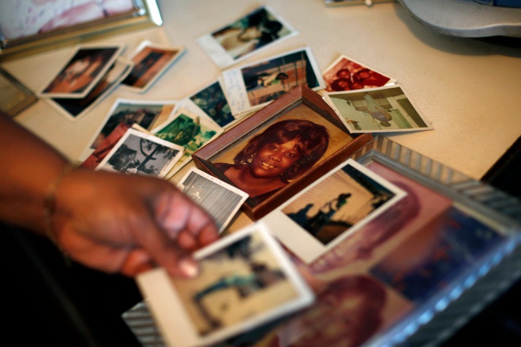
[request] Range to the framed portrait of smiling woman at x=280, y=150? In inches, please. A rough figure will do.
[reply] Approx. 21 in.
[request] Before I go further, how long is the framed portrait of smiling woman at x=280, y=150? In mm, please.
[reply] Approx. 145 mm.
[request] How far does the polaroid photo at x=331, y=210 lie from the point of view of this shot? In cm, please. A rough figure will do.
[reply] Approx. 47 cm.
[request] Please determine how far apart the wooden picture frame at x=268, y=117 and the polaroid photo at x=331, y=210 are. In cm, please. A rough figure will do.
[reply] Approx. 13 cm.
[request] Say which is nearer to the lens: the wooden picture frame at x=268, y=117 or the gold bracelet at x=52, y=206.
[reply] The gold bracelet.
